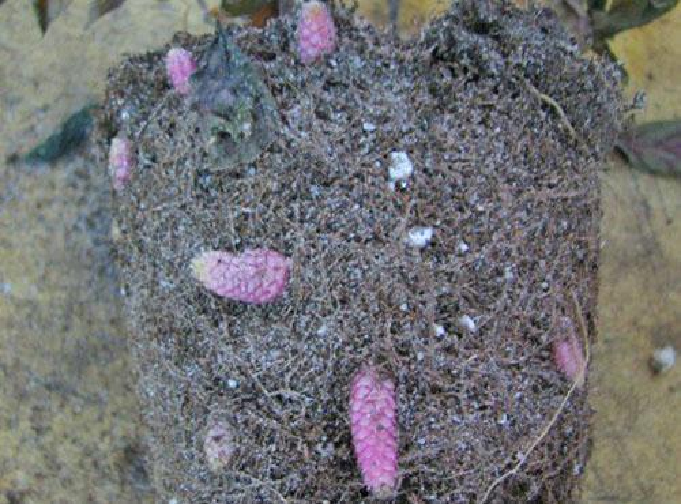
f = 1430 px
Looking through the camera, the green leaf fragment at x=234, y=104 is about 0.24 m away.
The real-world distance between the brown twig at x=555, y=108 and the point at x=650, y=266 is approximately 0.08 m.
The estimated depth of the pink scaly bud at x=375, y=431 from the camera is 0.25 m.
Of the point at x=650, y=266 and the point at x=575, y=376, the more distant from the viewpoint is the point at x=650, y=266.
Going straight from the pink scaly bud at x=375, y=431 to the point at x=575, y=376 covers 0.04 m.
